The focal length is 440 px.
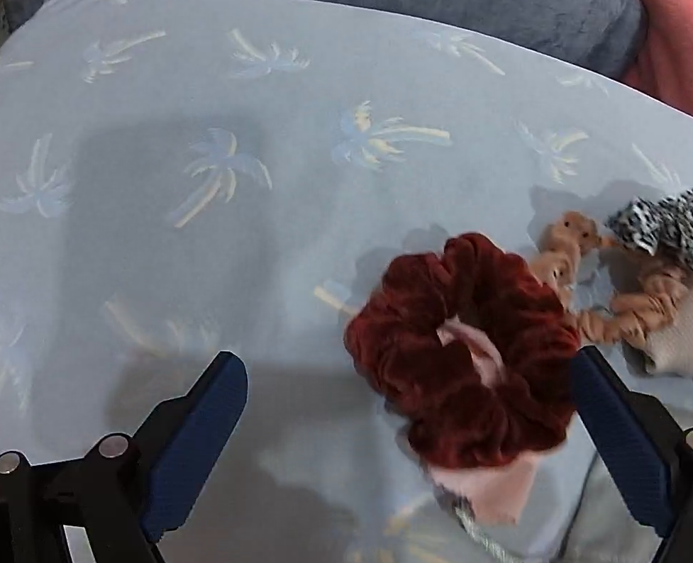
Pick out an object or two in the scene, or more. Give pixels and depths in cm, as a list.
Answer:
- red scrunchie (464,350): 12.8 cm

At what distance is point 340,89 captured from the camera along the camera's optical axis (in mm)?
207

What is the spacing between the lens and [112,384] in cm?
13.8

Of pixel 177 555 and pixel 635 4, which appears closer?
pixel 177 555

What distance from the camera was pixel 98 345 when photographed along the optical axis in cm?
14.2

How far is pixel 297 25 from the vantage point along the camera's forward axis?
22.6 cm

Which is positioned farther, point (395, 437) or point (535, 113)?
point (535, 113)

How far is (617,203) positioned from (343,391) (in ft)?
0.58

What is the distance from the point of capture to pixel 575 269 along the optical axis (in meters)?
0.17

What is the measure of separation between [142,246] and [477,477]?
0.15 metres

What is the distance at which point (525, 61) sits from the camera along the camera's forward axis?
24.3 centimetres

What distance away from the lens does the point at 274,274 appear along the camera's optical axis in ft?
0.54

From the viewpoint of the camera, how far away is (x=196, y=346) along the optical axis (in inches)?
5.84

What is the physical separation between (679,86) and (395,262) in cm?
53.4

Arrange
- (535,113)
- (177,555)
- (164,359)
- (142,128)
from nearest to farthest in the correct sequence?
(177,555) < (164,359) < (142,128) < (535,113)

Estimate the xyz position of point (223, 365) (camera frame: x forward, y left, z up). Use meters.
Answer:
(0.107, 0.031, -0.022)

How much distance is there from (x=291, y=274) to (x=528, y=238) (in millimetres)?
107

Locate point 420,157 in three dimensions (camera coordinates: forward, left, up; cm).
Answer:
(19.5, -3.4, 5.8)
